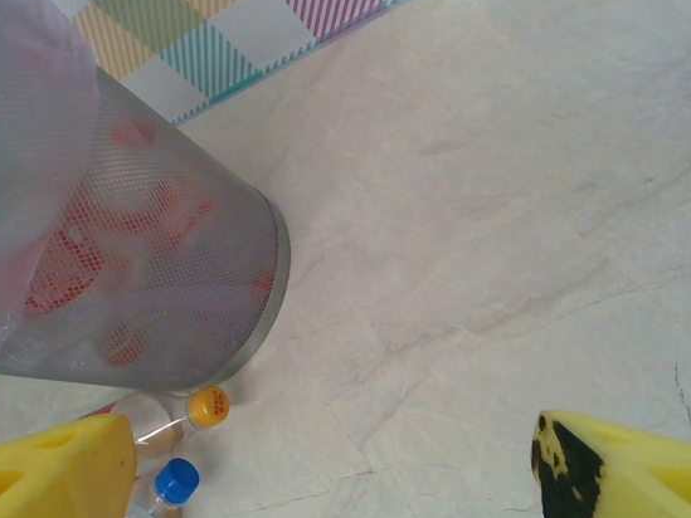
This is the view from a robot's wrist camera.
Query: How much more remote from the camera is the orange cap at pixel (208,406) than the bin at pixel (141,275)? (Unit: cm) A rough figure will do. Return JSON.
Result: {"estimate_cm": 6}
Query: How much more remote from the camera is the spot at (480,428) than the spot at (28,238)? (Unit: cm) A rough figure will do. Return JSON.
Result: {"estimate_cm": 6}
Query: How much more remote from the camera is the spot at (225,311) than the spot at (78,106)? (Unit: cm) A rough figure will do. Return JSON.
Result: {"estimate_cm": 11}
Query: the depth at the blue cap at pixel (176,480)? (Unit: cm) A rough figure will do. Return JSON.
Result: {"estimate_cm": 37}
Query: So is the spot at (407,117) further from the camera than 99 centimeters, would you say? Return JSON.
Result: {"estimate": false}
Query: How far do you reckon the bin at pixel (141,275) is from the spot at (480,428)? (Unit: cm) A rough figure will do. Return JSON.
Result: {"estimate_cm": 23}
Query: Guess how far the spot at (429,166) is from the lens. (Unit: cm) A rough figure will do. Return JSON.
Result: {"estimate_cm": 40}
